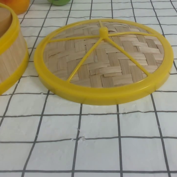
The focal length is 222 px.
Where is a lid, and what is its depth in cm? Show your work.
Location: (103, 61)
Edges: (34, 62), (173, 62)
Apparent size = 173 − 34 = 139 px
True size ≈ 21.6 cm
Depth = focal length × true size / apparent size = 222 × 21.6 / 139 = 34.5 cm
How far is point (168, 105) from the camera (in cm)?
30.0
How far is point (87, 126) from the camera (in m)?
0.278
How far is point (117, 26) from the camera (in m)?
0.399
